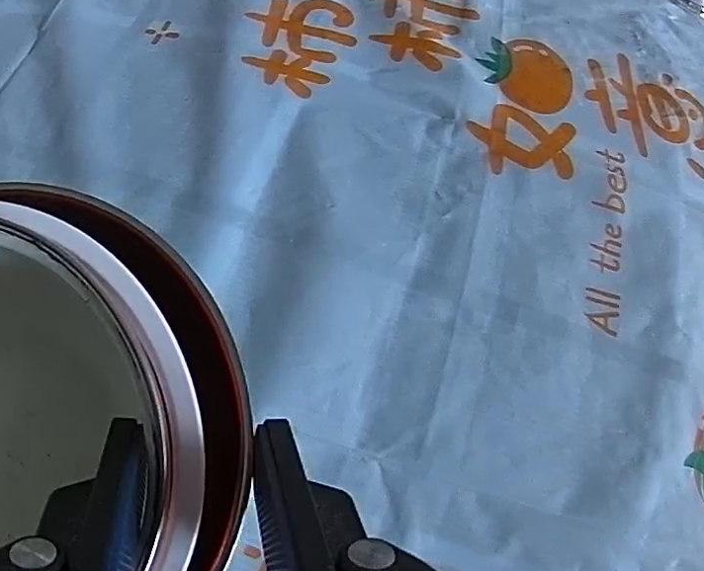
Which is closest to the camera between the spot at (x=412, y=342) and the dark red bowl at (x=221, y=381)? dark red bowl at (x=221, y=381)
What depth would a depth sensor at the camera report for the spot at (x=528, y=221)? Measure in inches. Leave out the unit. 11
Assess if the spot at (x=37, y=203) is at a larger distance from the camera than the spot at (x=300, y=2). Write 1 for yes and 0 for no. 0
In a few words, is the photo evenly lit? No, soft shadows cross the cloth.
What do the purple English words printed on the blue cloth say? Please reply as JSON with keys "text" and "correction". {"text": "All the best", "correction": "The words are orange-brown, not purple."}
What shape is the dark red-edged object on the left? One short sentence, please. It has a round, curved outline, though part of it is cut off by the photo's edge.
